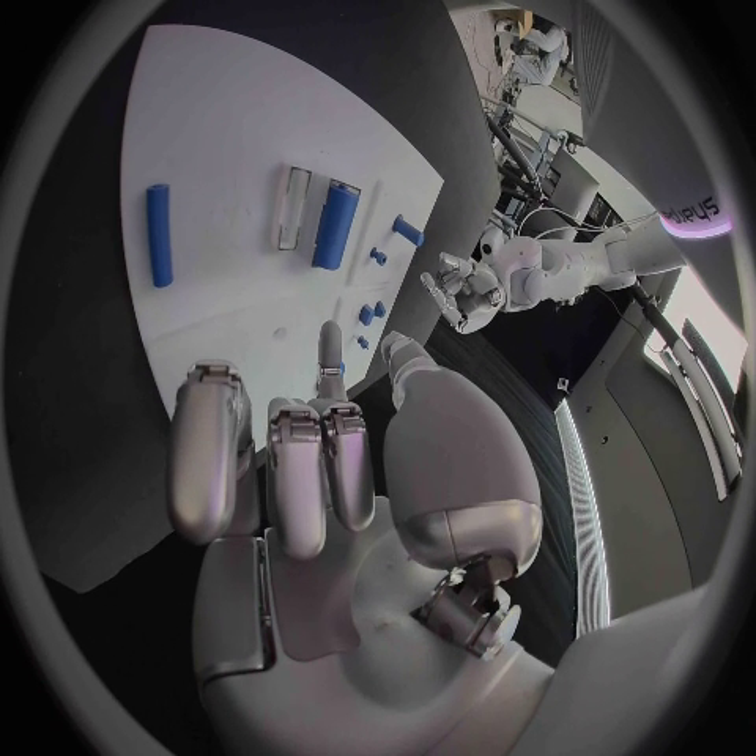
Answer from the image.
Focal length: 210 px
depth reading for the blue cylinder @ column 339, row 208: 152 millimeters
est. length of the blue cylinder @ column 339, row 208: 62 millimeters
